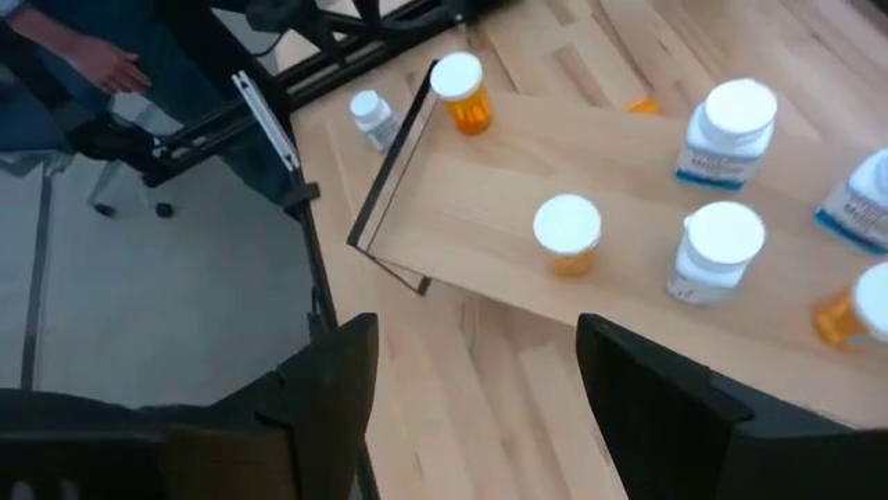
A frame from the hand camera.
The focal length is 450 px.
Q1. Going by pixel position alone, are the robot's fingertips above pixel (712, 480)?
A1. Yes.

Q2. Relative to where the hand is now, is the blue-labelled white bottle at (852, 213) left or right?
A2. The side of the gripper that the blue-labelled white bottle at (852, 213) is on is the right.

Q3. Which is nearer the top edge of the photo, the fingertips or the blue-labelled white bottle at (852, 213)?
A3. The blue-labelled white bottle at (852, 213) is nearer the top of the photo than the fingertips.

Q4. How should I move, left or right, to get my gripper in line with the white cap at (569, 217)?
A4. The white cap at (569, 217) is positioned to the gripper's right.

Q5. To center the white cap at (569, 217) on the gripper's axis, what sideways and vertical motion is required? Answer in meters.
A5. The in-plane displacement from the gripper axis to the white cap at (569, 217) amounts to 0.077 m to the right and 0.030 m down.

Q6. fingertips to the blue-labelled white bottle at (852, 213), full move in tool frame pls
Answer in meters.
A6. Measured from the fingertips in the gripper frame, the blue-labelled white bottle at (852, 213) lies 0.251 m to the right, 0.021 m down and 0.179 m forward.

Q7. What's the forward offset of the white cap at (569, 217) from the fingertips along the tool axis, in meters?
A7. The forward offset of the white cap at (569, 217) from the gripper's fingertips along the gripper's pointing direction is 0.201 m.

